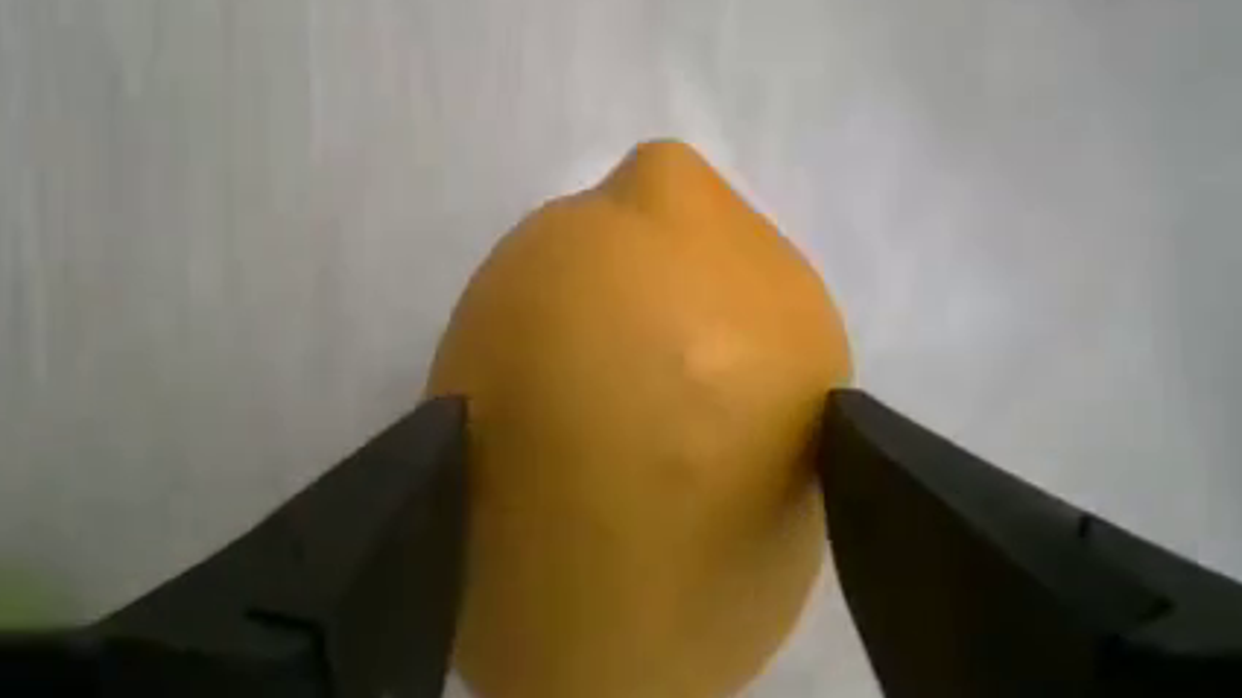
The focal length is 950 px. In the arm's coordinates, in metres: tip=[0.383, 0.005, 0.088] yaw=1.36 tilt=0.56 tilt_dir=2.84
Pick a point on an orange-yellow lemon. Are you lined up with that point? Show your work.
Orange-yellow lemon: pixel (641, 442)
Going straight down, the gripper lands at: (640, 436)
Offset right in the image ≈ -0.001 m
Offset up in the image ≈ 0.000 m
Image right, in the arm's axes = (cos(yaw), sin(yaw)) = (cos(1.36), sin(1.36)) = (0.209, 0.978)
Image up, in the arm's axes = (-sin(yaw), cos(yaw)) = (-0.978, 0.209)
Move = offset right * image right + offset up * image up = -0.001 * (0.209, 0.978) + 0.000 * (-0.978, 0.209) = (0.000, -0.001) m
Goal = tip + move = (0.383, 0.005) + (0.000, -0.001) = (0.383, 0.004) m
Length of the move = sqrt(0.000^2 + (-0.001)^2) = 0.001 m
Lined up (within 0.02 m)? 0.001 < 0.02, so yes
